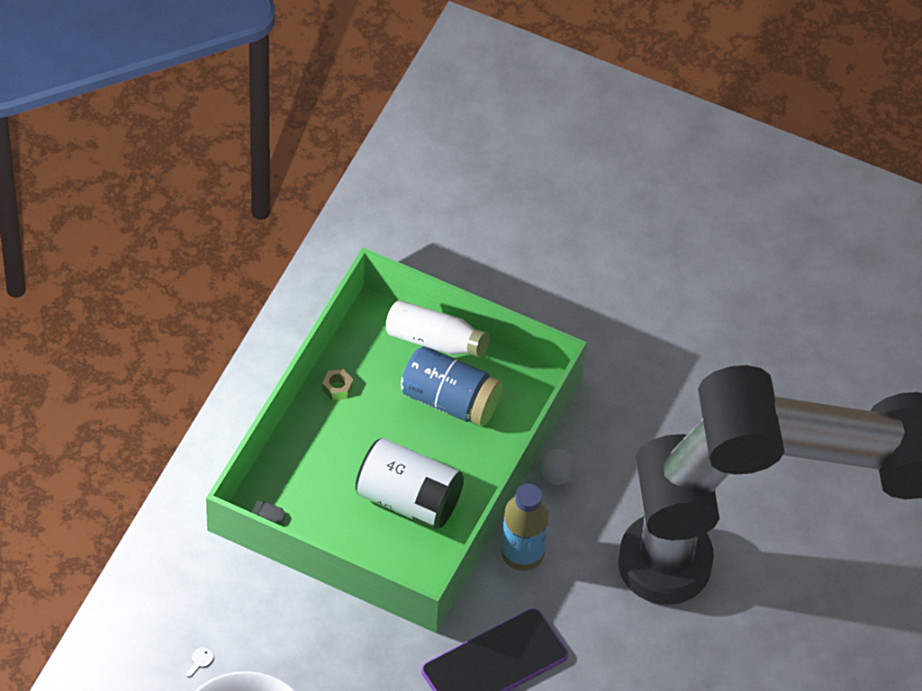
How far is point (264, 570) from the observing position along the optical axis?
435.4 cm

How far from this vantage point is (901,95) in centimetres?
567.2

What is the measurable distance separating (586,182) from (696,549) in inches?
22.24

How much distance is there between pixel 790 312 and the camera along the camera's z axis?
180.47 inches

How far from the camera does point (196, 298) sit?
17.773ft

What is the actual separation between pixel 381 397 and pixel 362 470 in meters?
0.159

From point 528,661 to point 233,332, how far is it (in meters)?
1.229

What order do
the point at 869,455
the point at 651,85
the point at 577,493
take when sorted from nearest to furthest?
the point at 869,455
the point at 577,493
the point at 651,85

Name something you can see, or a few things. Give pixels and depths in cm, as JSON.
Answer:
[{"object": "bottle", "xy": [525, 529], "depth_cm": 429.1}, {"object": "can", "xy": [409, 483], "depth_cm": 434.2}]

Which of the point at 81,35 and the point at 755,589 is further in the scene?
the point at 81,35

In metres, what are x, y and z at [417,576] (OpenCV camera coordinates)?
(-0.051, 0.269, 4.354)

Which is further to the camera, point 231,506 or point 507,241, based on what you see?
point 507,241

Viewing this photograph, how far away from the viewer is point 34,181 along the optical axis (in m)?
5.522

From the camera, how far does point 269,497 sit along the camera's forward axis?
4.406 meters

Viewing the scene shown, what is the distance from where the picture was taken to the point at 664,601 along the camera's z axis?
4338 millimetres

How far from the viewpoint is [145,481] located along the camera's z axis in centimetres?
524.1

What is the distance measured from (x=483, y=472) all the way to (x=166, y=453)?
3.093ft

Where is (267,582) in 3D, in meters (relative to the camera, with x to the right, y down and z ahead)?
(-0.225, 0.276, 4.345)
